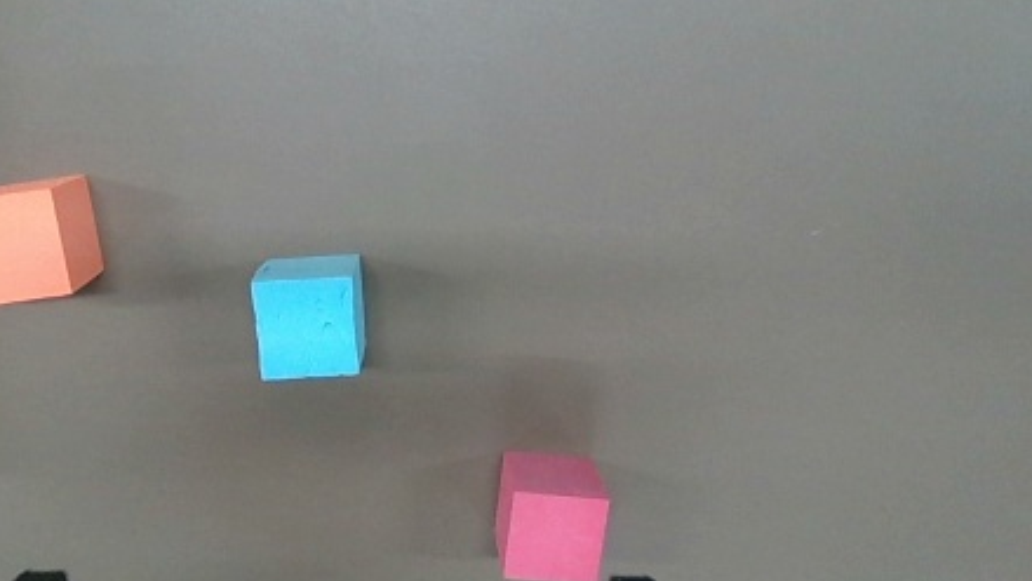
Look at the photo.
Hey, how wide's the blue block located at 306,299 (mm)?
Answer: Around 62 mm
